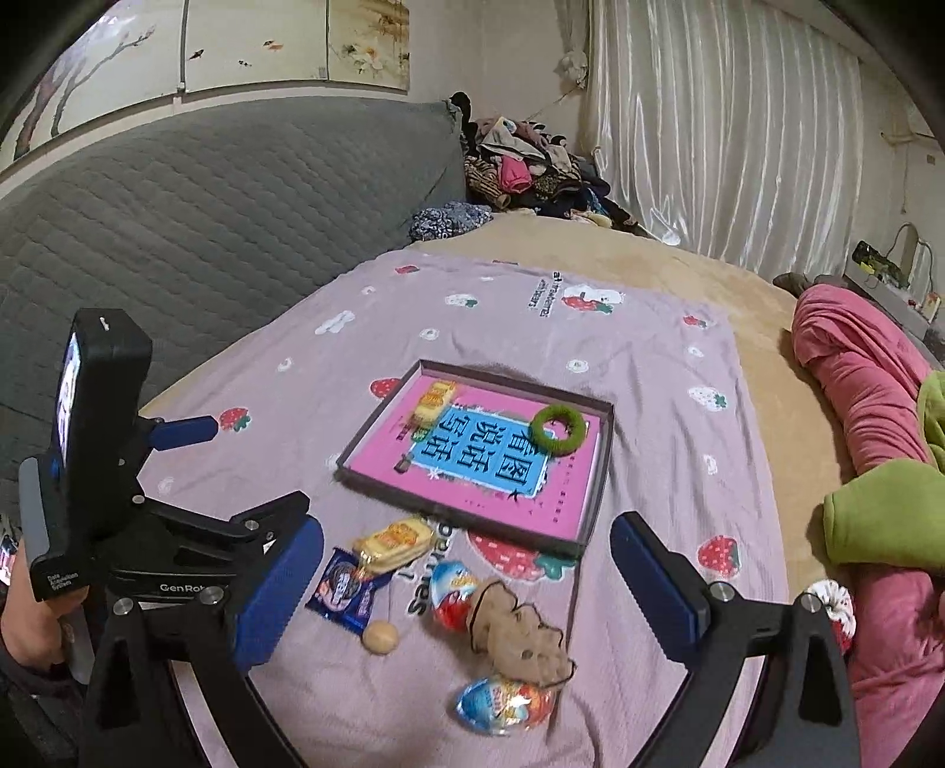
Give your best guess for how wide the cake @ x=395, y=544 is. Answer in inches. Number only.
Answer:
1.7
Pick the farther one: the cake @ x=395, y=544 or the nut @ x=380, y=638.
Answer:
cake
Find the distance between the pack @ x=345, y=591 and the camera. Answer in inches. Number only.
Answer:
11.9
